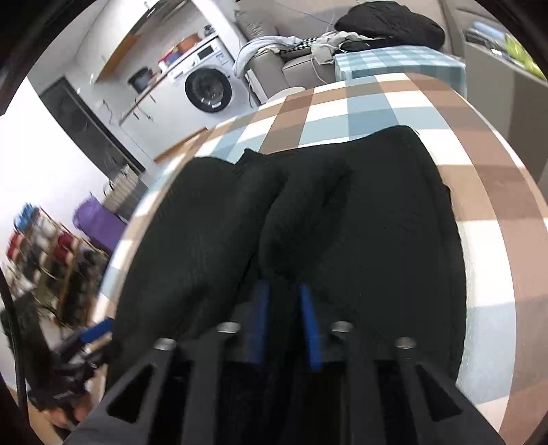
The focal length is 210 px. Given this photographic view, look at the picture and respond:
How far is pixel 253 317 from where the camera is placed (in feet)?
0.263

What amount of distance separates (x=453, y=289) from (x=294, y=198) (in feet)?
0.425

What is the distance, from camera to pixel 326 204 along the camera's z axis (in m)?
0.167

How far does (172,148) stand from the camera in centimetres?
228.0

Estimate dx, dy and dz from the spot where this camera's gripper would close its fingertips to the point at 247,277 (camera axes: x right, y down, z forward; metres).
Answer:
(-0.029, -0.006, 0.029)

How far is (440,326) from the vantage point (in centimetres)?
8.4

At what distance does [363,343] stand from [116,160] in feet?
11.842

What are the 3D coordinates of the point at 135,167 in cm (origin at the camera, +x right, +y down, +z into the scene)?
(-212.6, -100.5, 237.2)

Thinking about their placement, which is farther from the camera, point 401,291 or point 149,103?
point 149,103

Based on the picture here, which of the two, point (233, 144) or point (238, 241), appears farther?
point (233, 144)

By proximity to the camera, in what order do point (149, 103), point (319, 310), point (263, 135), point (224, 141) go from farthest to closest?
point (149, 103)
point (224, 141)
point (263, 135)
point (319, 310)

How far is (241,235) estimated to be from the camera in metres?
0.160

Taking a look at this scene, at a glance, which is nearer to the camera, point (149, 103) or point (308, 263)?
point (308, 263)

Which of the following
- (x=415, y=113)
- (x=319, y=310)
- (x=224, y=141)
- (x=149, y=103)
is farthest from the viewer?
(x=149, y=103)

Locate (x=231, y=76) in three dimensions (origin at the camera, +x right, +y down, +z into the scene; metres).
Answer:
(-0.444, -1.396, 1.386)

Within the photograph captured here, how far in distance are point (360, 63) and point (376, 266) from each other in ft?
3.465

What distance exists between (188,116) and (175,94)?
309 mm

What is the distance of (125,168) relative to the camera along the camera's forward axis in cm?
119.4

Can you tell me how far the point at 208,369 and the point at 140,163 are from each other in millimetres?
3322

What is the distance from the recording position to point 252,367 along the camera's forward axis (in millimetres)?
57

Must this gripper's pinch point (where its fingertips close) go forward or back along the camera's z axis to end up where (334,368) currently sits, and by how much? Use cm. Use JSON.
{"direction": "back", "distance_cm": 7.1}

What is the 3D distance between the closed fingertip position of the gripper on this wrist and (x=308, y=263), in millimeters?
28

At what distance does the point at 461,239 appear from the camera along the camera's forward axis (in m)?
0.117

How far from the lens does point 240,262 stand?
0.512 ft

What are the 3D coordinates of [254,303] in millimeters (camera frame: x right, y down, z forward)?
(-13, 30, 91)

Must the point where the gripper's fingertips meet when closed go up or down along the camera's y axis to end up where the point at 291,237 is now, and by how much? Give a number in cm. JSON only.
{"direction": "up", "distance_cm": 3.6}

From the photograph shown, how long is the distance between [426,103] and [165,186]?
53.6 cm
